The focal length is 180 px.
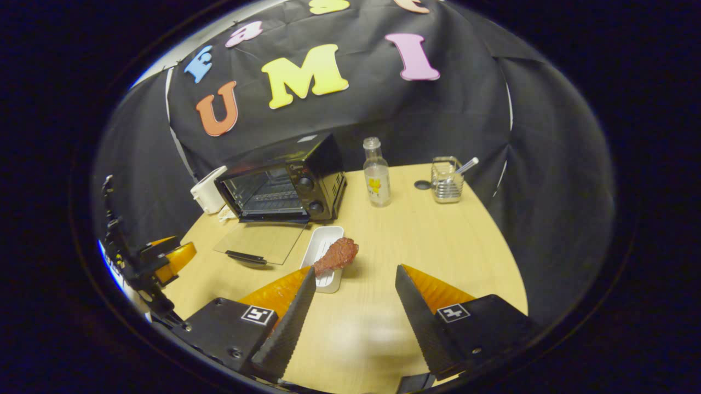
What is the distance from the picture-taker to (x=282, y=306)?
0.267 feet

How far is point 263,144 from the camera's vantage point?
728 mm

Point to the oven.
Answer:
[285, 186]

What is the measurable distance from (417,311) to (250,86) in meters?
0.975

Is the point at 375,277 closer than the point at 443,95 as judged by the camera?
Yes

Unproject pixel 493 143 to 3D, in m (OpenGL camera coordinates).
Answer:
(0.698, 0.325, -0.594)

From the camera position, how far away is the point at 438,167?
46.0 cm

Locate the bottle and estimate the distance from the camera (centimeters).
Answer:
(377, 175), 41.9 centimeters

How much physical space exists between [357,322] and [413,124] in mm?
745

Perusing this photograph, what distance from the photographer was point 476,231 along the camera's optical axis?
32.6cm

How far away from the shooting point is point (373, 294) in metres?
0.274

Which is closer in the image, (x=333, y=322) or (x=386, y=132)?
(x=333, y=322)

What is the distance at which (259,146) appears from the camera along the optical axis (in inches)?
29.04

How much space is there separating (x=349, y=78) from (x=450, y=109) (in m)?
0.438

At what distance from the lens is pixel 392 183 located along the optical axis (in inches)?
23.04

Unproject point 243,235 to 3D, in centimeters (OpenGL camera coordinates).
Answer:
(-35.0, -12.3, -49.5)

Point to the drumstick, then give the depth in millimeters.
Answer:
[335, 255], 266 millimeters

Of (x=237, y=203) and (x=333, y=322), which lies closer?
(x=333, y=322)

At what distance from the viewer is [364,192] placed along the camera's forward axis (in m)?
0.567

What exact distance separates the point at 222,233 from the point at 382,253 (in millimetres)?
573
